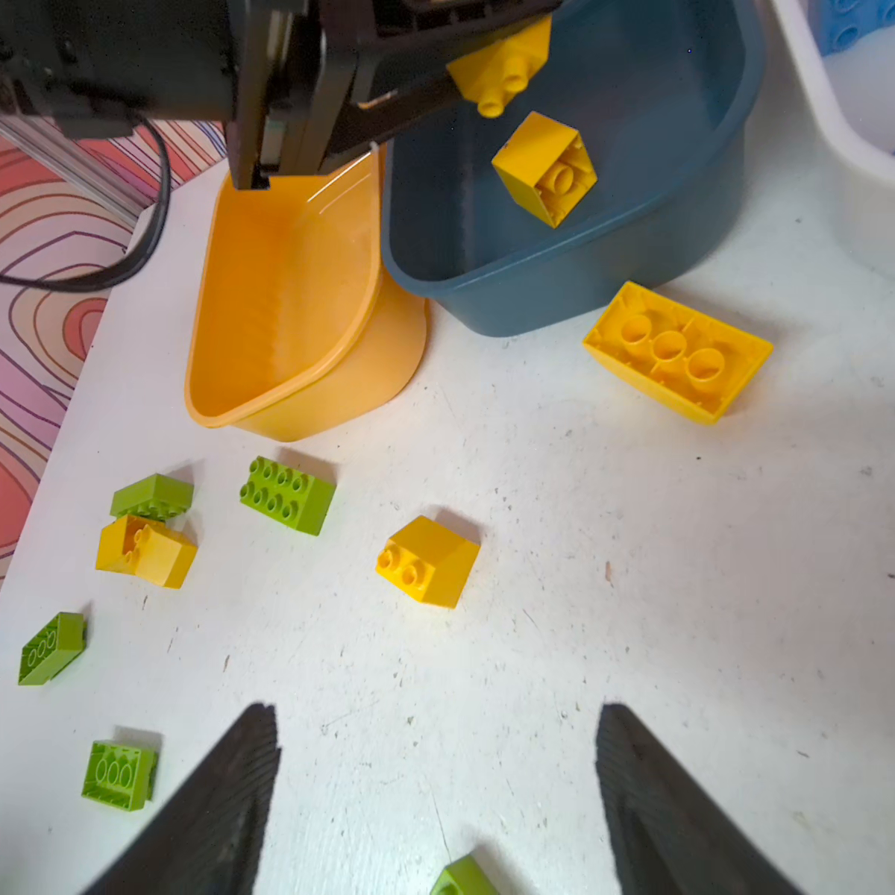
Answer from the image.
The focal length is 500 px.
Could the gripper sweep through the whole left half of the photo and hit the part of the dark blue bin at (648, 79)?
=> no
With sorted(objs, key=lambda o: -o.x), would the yellow bin at (310, 333) appear after or before a detection at the image's centre column?
=> after
